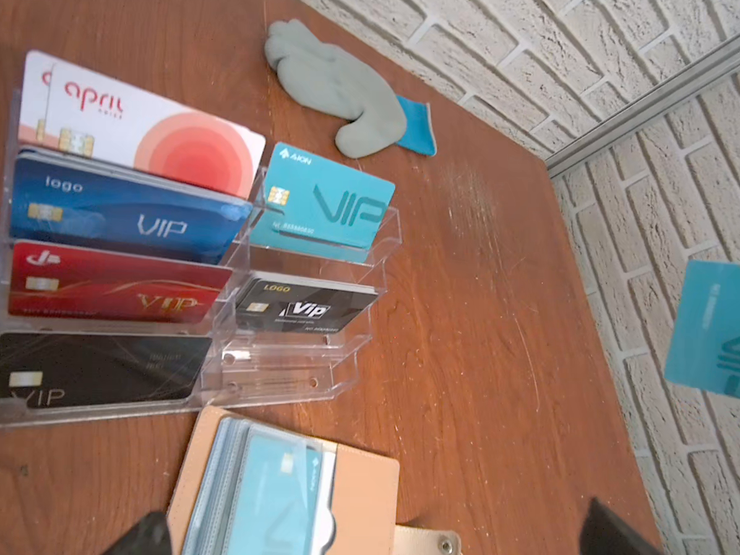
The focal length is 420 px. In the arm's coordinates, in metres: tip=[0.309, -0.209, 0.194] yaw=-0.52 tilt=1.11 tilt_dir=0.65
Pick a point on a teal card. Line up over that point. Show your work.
Teal card: at (267, 514)
Going straight down, the gripper lands at: (154, 536)
Error right in the image ≈ 0.056 m
Error up in the image ≈ 0.010 m
Image right, in the arm's axes = (cos(yaw), sin(yaw)) = (cos(-0.52), sin(-0.52)) = (0.868, -0.497)
Image up, in the arm's axes = (-sin(yaw), cos(yaw)) = (0.497, 0.868)
Move = error right · image right + error up · image up = 0.056 · (0.868, -0.497) + 0.010 · (0.497, 0.868) = (0.054, -0.019) m
Target = tip + move = (0.309, -0.209) + (0.054, -0.019) = (0.363, -0.228) m
Length of the move = √(0.054² + (-0.019)²) = 0.057 m
Lined up before the move (within 0.02 m)? 0.057 ≥ 0.02, so no
